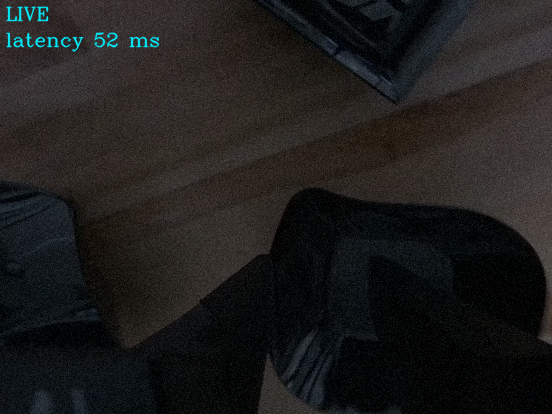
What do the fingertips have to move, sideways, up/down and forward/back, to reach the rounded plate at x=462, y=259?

right by 3.8 cm, up by 0.7 cm, back by 0.3 cm

